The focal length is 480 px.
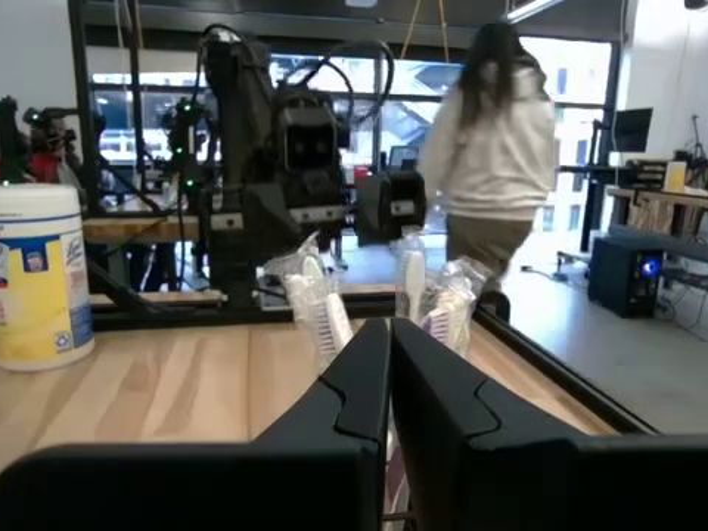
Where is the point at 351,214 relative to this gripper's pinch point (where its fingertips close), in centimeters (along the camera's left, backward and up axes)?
(1.2, -31.0, 6.2)

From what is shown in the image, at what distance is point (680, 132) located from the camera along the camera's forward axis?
15.162ft

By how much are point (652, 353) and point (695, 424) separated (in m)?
0.71

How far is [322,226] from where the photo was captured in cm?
41.4

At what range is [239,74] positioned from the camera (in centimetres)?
59.7

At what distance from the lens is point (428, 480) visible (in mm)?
79

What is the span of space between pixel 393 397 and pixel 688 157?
4086 mm

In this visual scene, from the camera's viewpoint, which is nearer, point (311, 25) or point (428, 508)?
point (428, 508)

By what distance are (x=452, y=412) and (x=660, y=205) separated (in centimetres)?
398.8

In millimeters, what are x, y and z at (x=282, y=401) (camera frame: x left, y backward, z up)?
(76, -510, -144)

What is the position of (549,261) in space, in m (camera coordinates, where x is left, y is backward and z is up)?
(-1.776, -4.367, 0.035)

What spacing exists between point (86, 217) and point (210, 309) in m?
1.20

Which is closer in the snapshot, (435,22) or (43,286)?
(43,286)

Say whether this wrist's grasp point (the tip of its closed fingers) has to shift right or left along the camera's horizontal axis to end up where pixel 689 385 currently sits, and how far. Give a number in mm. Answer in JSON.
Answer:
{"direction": "right", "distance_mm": 1549}

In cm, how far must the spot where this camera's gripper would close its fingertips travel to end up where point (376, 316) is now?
65.7

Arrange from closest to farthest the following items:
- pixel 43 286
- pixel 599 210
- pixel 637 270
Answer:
1. pixel 43 286
2. pixel 637 270
3. pixel 599 210

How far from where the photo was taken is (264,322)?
0.72 metres

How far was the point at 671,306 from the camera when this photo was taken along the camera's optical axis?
3.15 m

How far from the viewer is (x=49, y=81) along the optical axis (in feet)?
10.64

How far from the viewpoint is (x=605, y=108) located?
4919 mm

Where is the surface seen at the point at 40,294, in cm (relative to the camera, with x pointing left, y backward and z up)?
(35.4, -53.7, -3.2)

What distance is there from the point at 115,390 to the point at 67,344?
0.10 meters

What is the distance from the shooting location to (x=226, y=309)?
0.73m

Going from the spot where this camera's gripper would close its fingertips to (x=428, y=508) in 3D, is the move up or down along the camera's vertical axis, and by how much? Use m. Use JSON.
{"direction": "down", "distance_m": 0.022}

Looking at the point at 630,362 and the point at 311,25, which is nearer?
the point at 630,362

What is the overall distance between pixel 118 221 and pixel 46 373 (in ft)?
3.86

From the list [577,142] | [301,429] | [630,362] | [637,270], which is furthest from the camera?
[577,142]
